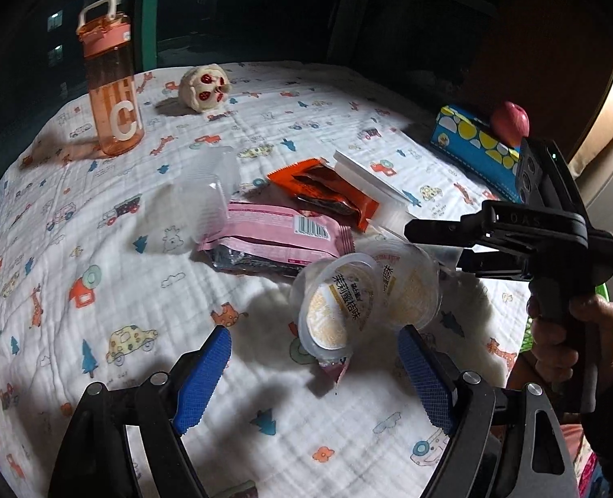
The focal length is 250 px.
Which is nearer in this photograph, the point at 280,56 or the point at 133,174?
the point at 133,174

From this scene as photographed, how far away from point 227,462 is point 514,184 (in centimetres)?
53.3

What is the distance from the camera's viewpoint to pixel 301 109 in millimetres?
402

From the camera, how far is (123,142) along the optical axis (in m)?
0.257

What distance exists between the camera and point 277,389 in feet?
0.467

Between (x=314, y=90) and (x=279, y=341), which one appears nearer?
(x=279, y=341)

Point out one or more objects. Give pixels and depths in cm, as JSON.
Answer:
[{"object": "worktop cloth", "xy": [110, 310], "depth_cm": 15.0}]

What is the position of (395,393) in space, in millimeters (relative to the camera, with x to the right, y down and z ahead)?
(63, 102, 148)

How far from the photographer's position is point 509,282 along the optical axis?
0.734 feet

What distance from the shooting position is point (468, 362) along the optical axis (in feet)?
0.535

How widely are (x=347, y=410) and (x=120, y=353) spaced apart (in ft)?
0.549

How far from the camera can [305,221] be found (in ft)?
0.695

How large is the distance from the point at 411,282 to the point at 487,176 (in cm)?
36.9

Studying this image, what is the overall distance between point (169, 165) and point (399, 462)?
0.368 m

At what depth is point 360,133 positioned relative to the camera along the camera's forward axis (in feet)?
1.218

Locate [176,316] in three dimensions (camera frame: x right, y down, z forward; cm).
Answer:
(-9.5, 4.8, 16.0)

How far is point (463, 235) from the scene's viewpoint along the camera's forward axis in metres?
0.146

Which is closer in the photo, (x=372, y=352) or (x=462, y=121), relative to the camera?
(x=372, y=352)
